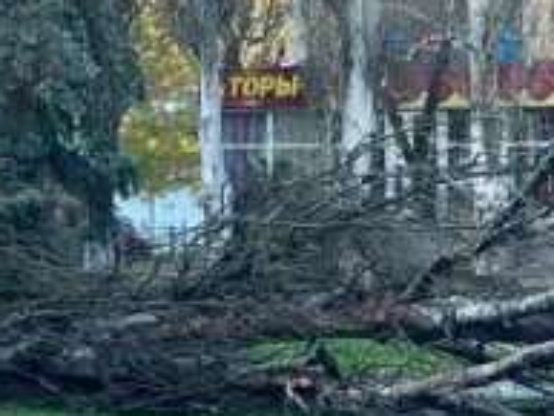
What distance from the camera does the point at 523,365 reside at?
13044 millimetres

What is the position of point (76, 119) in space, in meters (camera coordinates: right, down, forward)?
(-2.45, -1.09, 25.45)

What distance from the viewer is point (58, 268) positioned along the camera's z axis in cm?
1567

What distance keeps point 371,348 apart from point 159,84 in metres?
29.6

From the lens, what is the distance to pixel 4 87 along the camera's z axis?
81.3 ft

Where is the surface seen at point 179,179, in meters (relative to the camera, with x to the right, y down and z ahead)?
(-2.00, -0.59, 42.79)

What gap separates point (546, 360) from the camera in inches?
511

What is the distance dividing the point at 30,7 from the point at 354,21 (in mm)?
10596

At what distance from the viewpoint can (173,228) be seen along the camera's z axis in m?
15.8

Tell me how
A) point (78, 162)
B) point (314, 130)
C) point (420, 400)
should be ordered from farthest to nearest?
point (314, 130)
point (78, 162)
point (420, 400)

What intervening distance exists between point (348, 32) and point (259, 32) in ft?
53.1

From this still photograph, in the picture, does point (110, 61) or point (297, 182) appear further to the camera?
point (110, 61)

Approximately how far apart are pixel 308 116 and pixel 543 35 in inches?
209

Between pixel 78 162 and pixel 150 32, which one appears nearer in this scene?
pixel 78 162

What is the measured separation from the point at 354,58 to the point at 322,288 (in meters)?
19.9

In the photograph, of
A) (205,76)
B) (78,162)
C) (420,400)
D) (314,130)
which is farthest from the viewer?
(314,130)

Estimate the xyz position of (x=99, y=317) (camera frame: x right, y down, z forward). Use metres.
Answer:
(-1.28, 0.79, 15.05)

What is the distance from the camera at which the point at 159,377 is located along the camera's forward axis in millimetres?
14921

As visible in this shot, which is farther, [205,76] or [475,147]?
[205,76]

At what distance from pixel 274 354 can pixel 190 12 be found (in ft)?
68.2

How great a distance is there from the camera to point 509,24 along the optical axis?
3850cm

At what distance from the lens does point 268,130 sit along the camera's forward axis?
48287 mm

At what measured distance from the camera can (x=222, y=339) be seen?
14.6 meters
